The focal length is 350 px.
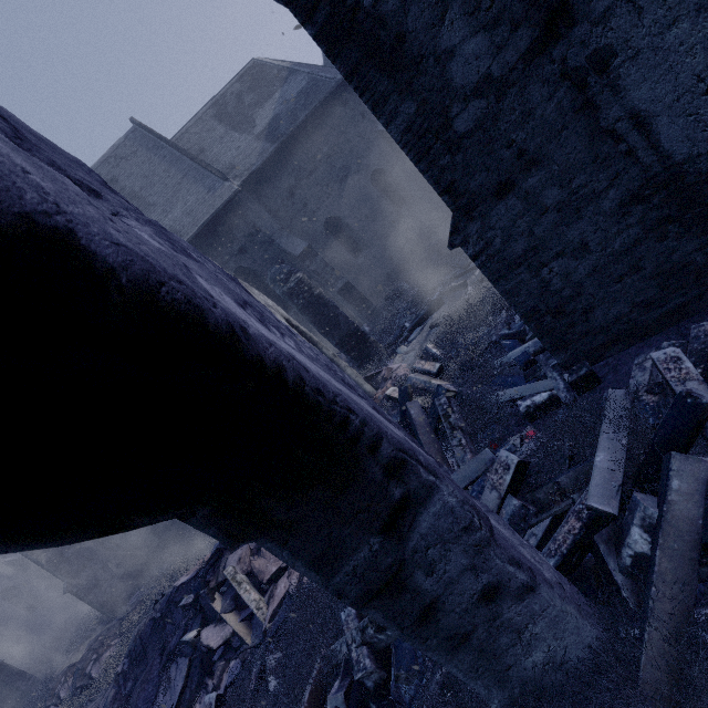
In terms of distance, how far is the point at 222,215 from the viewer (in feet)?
43.3

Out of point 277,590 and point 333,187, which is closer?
point 277,590

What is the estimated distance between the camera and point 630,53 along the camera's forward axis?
2.57 m

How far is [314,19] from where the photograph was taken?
3018mm

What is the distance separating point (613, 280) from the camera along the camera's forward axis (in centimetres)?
356

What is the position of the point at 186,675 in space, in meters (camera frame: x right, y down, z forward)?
(-2.66, 5.11, 5.62)

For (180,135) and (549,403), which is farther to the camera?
(180,135)

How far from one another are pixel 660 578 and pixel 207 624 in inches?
274

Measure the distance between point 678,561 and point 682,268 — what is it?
8.87ft

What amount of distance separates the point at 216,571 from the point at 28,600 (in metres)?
20.5

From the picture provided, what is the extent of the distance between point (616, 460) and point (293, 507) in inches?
94.0

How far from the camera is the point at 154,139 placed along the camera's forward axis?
1526 cm

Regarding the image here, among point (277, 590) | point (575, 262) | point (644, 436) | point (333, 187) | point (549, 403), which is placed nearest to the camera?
point (644, 436)

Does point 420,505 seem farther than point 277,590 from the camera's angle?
No

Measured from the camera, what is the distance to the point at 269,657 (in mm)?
4203

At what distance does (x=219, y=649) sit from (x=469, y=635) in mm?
5361

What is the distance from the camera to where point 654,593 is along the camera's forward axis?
202 cm

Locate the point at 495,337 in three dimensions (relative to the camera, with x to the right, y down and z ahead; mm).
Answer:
(2291, -261, 5750)

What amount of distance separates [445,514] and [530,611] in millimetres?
826

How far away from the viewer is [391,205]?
1525 cm

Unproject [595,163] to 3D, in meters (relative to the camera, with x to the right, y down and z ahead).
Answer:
(2.13, -1.68, 3.12)

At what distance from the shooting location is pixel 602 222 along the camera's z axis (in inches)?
131

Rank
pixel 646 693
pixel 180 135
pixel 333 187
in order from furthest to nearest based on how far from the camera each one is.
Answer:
pixel 180 135 → pixel 333 187 → pixel 646 693
